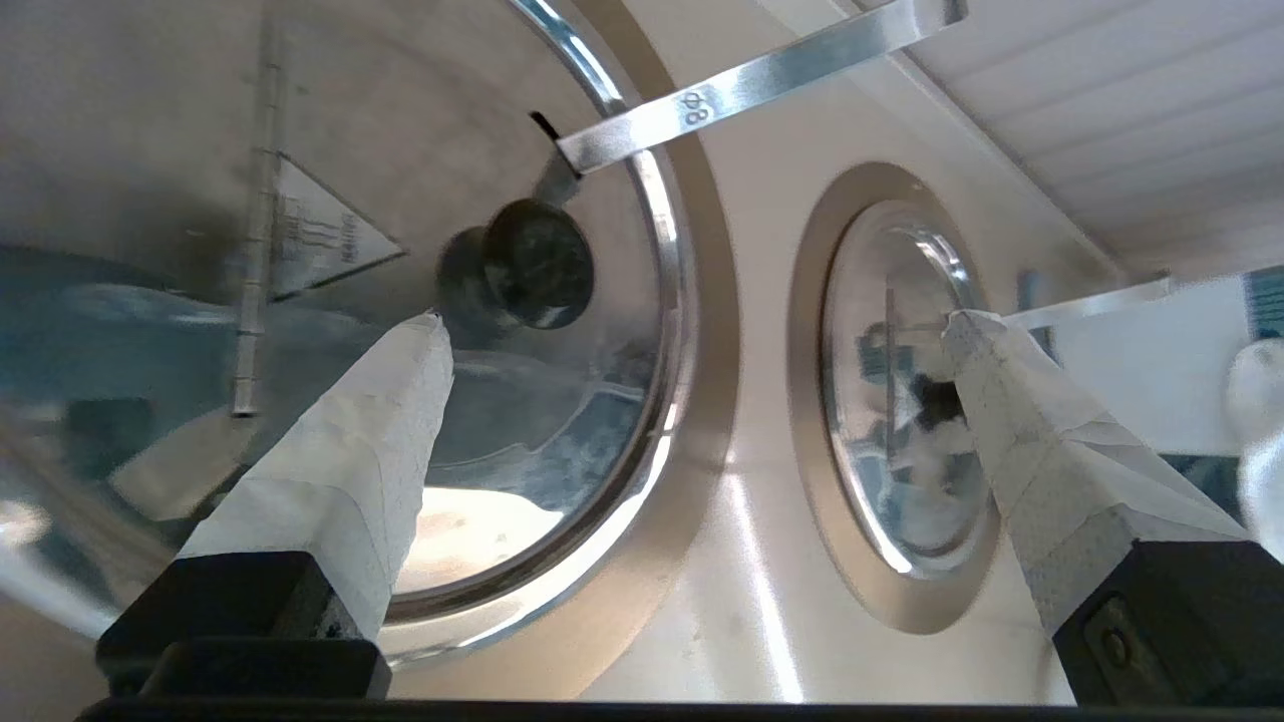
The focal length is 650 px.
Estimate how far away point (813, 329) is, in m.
0.362
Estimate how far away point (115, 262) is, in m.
0.159
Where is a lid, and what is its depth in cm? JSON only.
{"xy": [916, 487], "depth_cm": 41.9}
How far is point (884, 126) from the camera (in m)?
0.452
